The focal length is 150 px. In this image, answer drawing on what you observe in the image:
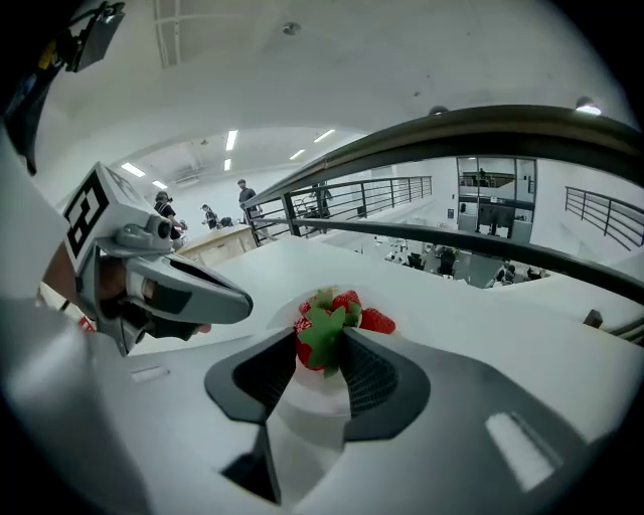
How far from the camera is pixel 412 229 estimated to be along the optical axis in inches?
13.32

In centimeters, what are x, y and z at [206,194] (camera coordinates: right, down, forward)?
(-523.4, -276.5, 571.9)

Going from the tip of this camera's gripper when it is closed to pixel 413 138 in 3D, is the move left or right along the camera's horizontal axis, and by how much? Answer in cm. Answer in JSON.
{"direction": "right", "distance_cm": 18.5}

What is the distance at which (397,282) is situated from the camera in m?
0.230

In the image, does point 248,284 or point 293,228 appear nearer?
point 248,284

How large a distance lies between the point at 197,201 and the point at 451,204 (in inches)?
462.17

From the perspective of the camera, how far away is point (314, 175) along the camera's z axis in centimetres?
51.5

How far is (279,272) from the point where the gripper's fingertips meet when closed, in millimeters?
254

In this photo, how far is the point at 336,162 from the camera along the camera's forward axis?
0.405 m

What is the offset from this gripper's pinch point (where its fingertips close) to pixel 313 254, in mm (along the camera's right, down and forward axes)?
(-13, -53, 285)

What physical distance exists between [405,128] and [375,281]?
1.006ft

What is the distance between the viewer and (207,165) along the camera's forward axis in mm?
5099

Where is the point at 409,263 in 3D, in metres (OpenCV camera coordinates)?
(3.408, 0.316, 5.393)

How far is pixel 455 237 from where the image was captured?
25.7cm

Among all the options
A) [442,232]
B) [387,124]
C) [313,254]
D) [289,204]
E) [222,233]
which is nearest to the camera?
[442,232]

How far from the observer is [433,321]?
14.9cm

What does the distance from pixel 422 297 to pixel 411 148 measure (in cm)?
28.3

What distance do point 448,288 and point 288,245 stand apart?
43.5cm

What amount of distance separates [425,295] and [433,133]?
11.10 inches

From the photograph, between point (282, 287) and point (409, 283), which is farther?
point (282, 287)

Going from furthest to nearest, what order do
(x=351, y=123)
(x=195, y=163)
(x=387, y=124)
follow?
(x=195, y=163), (x=387, y=124), (x=351, y=123)

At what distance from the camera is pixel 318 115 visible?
222.6cm

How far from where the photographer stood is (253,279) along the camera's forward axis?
33.7cm

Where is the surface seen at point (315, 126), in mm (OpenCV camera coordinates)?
(-107, -2452, 2376)

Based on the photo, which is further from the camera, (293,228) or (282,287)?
(293,228)

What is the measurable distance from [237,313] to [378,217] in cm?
391.2
